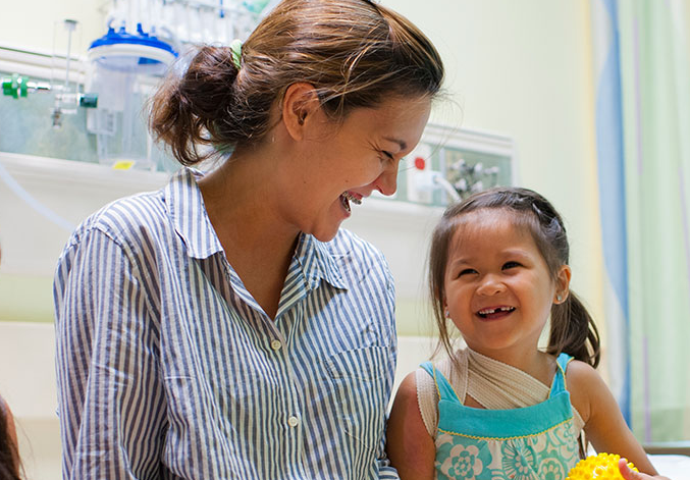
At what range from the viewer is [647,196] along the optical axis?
2.65 m

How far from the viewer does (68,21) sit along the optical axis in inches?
83.0

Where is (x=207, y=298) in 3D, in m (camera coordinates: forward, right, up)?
(1.17, -0.16, -0.07)

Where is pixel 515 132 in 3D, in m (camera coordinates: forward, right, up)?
(2.86, 0.48, 0.30)

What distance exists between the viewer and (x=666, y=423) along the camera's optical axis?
2.50 metres

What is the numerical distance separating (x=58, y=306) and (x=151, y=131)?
35 cm

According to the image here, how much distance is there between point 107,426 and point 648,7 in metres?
2.16

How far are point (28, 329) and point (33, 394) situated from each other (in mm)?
124

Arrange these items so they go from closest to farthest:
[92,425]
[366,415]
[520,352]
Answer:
[92,425], [366,415], [520,352]

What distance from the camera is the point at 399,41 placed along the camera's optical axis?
1294 mm

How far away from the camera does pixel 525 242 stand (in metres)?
1.51

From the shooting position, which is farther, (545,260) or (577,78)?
(577,78)

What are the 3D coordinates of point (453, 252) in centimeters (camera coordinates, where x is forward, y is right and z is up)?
(154, 17, -2)

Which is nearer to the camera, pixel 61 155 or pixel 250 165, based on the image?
pixel 250 165

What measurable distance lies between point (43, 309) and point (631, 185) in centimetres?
152

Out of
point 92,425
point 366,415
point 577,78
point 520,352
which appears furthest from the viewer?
point 577,78

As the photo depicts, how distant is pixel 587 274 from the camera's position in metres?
2.92

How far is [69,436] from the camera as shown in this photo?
110 centimetres

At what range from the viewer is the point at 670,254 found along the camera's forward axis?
2.55 meters

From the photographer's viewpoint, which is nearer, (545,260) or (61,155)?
(545,260)

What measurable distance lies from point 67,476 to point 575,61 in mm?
2293

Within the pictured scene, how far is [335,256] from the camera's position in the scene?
4.62 feet

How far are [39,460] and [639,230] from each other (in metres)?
1.58
